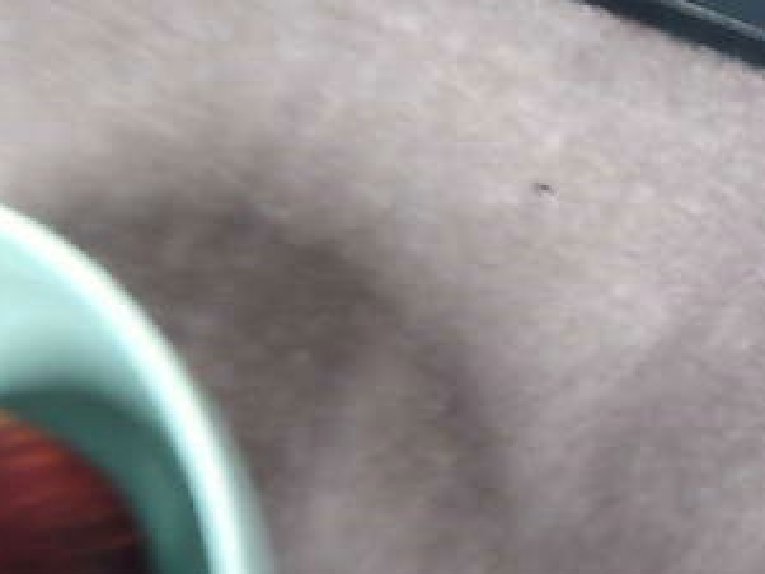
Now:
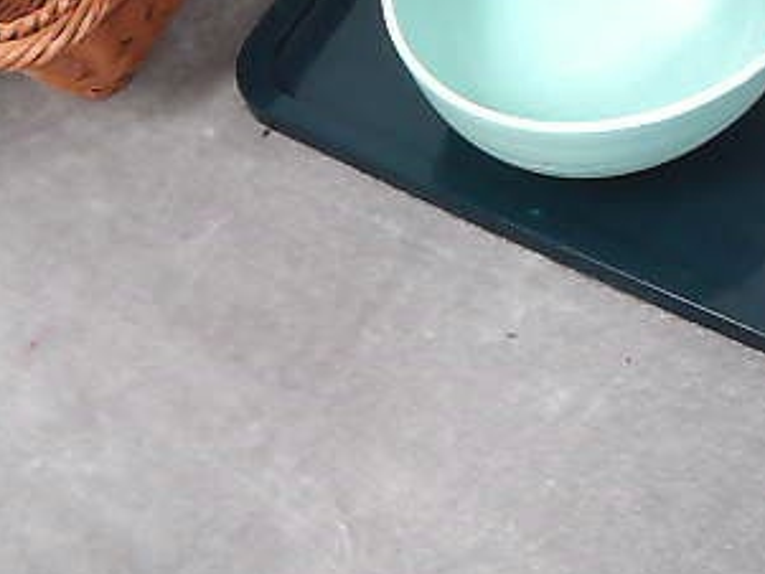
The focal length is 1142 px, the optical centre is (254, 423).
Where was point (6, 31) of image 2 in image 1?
out of view
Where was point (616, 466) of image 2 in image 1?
out of view
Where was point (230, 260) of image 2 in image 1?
[2, 76]
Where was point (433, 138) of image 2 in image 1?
out of view
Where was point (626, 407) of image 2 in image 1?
out of view
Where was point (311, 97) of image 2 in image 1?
out of view
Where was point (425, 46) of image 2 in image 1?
out of view
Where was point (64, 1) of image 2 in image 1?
out of view
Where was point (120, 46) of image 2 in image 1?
out of view
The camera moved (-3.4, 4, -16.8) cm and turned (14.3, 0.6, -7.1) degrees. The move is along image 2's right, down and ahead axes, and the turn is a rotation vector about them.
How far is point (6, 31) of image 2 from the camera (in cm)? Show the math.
In image 1: out of view, so can't triangulate
Depth by eye ≈ 36.5 cm
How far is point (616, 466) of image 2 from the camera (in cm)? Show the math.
In image 1: out of view, so can't triangulate
Depth by eye ≈ 32.0 cm
